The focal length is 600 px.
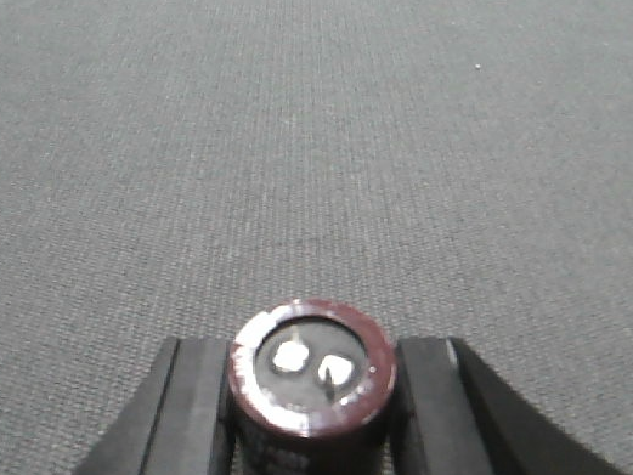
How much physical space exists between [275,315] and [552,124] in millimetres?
189

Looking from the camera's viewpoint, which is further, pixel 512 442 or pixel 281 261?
pixel 281 261

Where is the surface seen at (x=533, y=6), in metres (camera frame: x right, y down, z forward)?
(0.119, -0.127, 0.329)

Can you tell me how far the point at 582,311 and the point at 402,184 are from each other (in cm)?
7.4

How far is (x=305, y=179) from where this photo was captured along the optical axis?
218 millimetres

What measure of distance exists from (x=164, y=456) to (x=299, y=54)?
0.788ft

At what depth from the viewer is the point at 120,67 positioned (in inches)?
10.90

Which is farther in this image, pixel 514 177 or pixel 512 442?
pixel 514 177

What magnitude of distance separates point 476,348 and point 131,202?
0.402 feet

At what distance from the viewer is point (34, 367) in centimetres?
15.8

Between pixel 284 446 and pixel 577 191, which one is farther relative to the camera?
pixel 577 191

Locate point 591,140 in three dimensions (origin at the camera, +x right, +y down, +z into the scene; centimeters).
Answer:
(10.8, -3.9, 23.9)

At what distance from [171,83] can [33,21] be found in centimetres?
10.6

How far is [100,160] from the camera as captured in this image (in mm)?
224

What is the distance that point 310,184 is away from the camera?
216mm

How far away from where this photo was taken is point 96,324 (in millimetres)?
168

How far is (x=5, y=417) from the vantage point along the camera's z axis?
14.5 centimetres

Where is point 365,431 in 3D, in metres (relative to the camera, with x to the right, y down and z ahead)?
(0.007, 0.028, 0.088)

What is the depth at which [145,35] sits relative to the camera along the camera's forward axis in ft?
0.984

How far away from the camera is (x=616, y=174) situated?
0.224m

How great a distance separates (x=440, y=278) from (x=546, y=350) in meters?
0.035

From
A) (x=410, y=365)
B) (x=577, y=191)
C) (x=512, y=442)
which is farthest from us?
(x=577, y=191)

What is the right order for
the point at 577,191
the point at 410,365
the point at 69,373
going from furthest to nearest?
the point at 577,191 > the point at 69,373 > the point at 410,365
